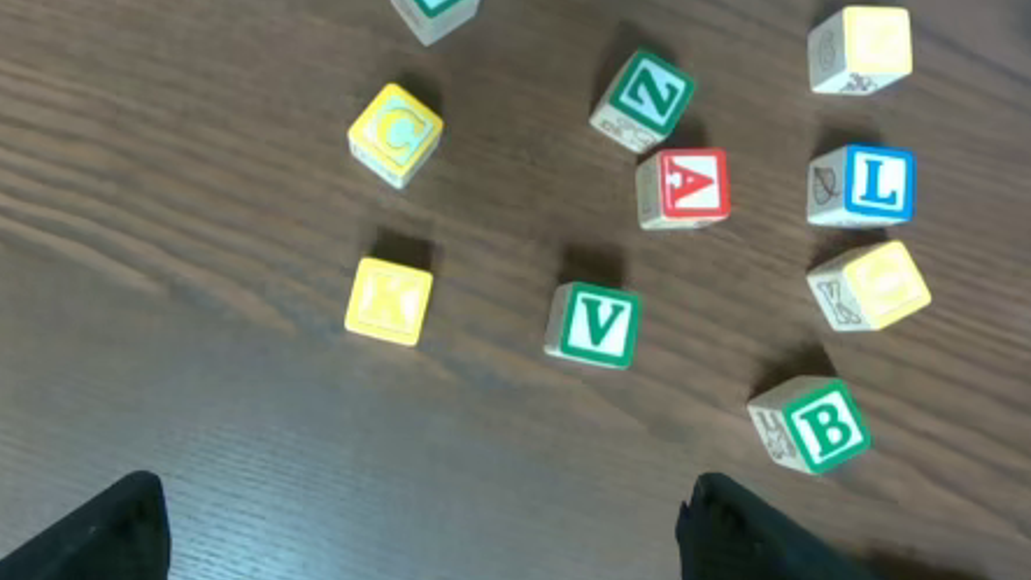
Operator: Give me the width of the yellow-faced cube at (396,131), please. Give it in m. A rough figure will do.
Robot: 0.03 m
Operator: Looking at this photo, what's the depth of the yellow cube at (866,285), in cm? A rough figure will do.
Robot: 32 cm
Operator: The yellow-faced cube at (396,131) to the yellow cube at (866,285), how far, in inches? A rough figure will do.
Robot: 8 in
